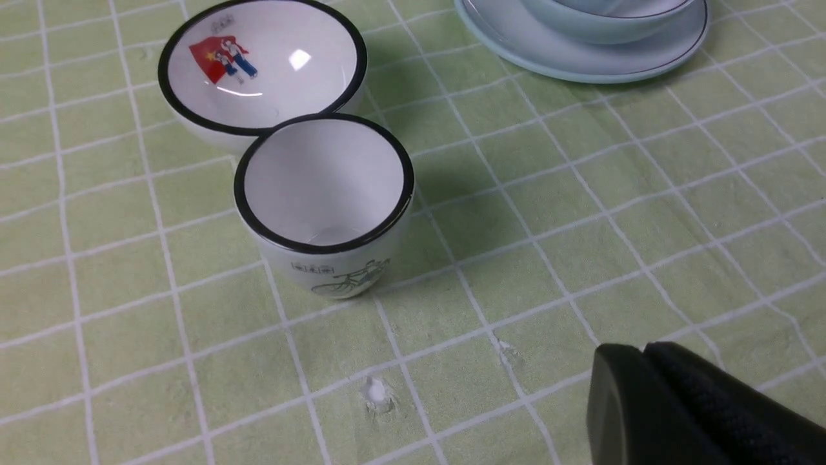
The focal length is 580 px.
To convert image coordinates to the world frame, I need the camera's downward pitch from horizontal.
58 deg
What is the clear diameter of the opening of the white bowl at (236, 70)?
4 in
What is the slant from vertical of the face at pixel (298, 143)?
20 deg
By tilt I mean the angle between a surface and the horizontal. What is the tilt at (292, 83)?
21 deg
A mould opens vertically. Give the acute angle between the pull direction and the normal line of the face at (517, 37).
11 deg
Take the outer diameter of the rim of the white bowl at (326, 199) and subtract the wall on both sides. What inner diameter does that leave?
3 in
